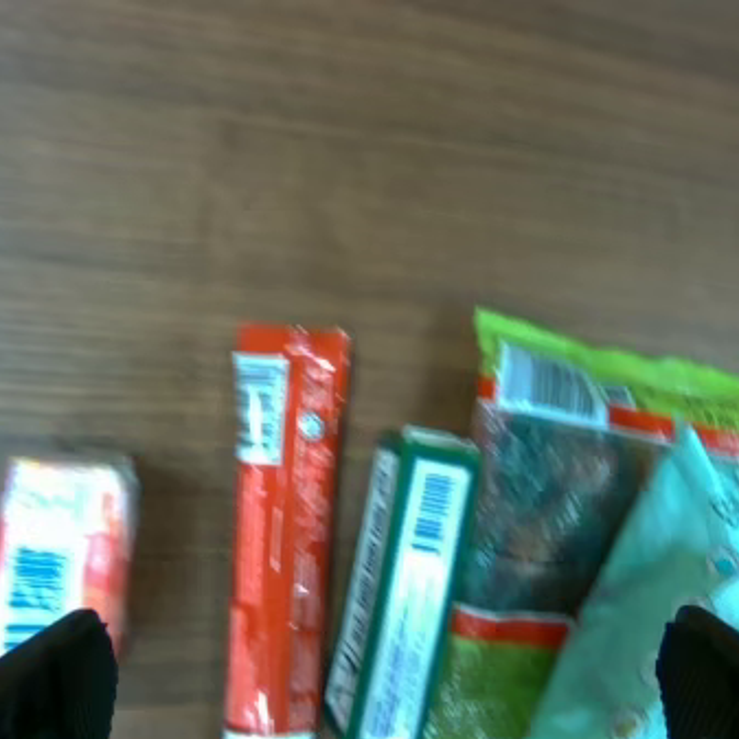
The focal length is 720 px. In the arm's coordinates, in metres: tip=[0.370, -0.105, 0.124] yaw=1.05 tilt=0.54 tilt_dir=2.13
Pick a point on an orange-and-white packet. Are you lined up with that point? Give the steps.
Orange-and-white packet: pixel (290, 360)
Going straight down, the gripper lands at: (274, 514)
Offset right in the picture ≈ 0.004 m
Offset up in the picture ≈ 0.047 m
Picture right, in the arm's axes = (cos(yaw), sin(yaw)) = (cos(1.05), sin(1.05)) = (0.498, 0.867)
Picture up, in the arm's axes = (-sin(yaw), cos(yaw)) = (-0.867, 0.498)
Move = offset right × picture right + offset up × picture up = 0.004 × (0.498, 0.867) + 0.047 × (-0.867, 0.498) = (-0.039, 0.027) m
New position = tip + move = (0.370, -0.105) + (-0.039, 0.027) = (0.331, -0.078) m
Distance to move = √((-0.039)² + 0.027²) = 0.047 m
Lined up (within 0.02 m)? 0.047 ≥ 0.02, so no
